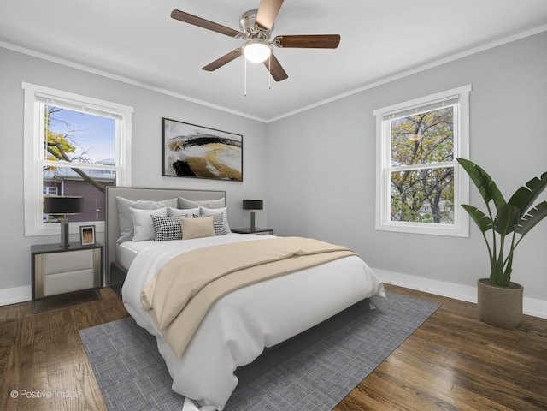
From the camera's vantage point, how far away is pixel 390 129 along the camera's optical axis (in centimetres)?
368

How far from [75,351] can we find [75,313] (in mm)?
818

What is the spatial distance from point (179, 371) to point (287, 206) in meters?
3.68

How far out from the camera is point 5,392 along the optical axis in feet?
4.91

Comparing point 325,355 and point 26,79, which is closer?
point 325,355

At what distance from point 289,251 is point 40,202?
2889 mm

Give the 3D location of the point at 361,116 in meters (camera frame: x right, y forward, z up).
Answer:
(1.28, 3.84, 1.28)

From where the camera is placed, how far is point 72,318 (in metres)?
2.48

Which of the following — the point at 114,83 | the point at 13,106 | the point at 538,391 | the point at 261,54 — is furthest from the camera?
the point at 114,83

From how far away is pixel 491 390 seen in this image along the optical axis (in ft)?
5.16

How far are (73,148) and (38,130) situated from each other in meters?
0.35

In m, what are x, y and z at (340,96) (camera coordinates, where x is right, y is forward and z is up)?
(1.03, 4.08, 1.67)

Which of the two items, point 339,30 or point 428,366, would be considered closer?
point 428,366

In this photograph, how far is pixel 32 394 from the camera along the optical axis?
1.50 m

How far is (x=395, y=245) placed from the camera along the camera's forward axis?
139 inches

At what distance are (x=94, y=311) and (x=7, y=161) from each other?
1831mm

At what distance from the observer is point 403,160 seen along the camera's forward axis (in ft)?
11.7

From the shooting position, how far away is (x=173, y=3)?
2211 millimetres

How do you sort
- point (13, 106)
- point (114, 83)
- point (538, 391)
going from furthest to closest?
point (114, 83), point (13, 106), point (538, 391)

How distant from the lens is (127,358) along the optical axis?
6.07 feet

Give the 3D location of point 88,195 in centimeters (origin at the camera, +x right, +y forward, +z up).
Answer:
(-234, 336, 12)

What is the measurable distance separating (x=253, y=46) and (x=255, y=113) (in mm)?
2813

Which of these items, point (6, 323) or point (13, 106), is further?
point (13, 106)
